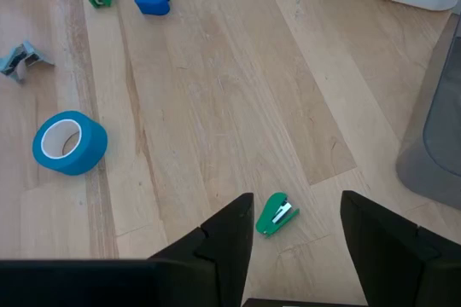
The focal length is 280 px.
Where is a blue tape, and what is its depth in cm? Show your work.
Position in the image: (68, 123)
Edges: (40, 128), (100, 158)
Apparent span = sqrt((100 - 40)^2 + (158 - 128)^2) = 67 px
True span ≈ 6.4 cm
Depth = focal length * true span / apparent span = 280 * 6.4 / 67 = 26.7 cm
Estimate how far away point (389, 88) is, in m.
0.281
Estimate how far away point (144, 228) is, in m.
0.259
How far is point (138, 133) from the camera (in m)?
0.293
